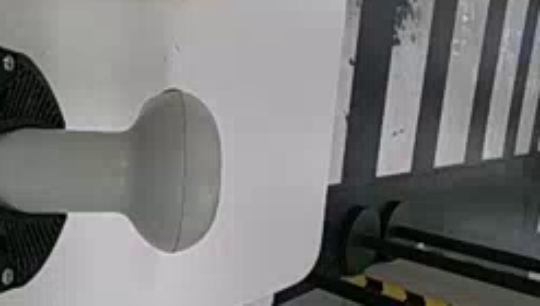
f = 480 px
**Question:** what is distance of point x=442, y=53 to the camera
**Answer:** 107.3 in.

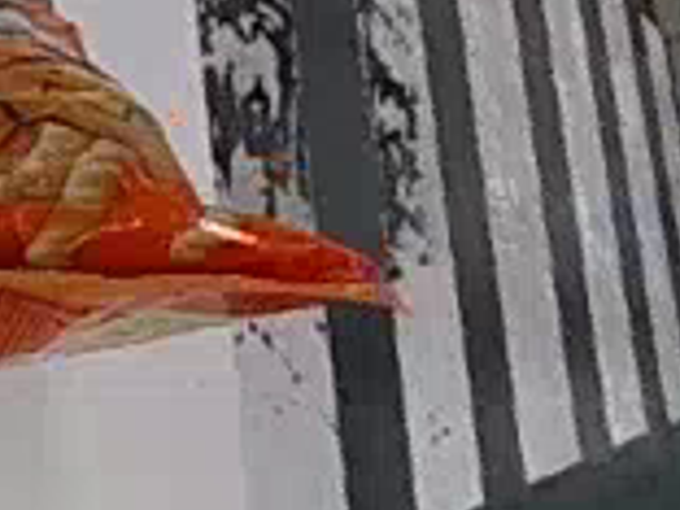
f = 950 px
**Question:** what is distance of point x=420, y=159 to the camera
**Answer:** 105.9 in.

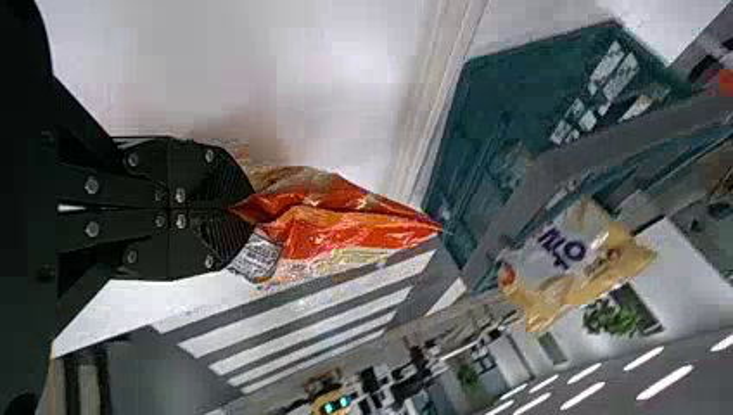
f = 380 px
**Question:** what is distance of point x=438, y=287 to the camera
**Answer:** 194.9 in.

